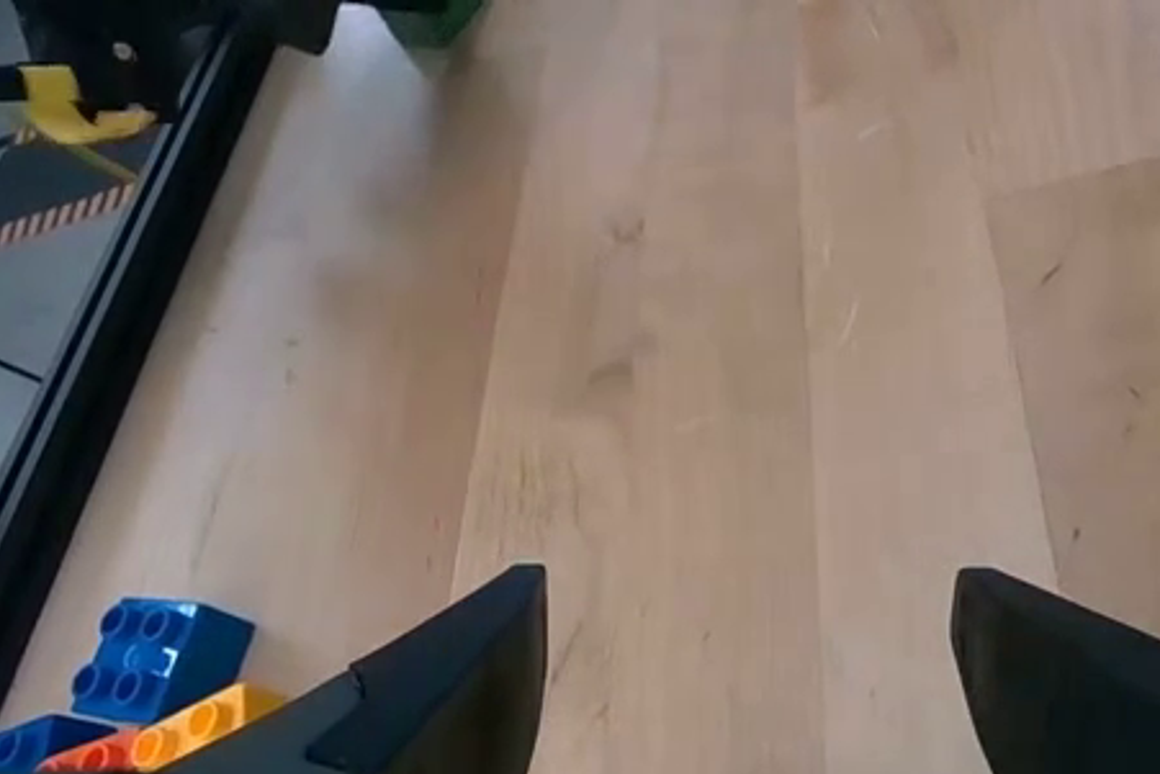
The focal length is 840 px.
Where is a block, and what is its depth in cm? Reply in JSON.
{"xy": [173, 644], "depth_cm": 21.0}
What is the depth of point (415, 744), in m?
0.07
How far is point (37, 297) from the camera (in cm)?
222.6
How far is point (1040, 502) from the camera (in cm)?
16.8
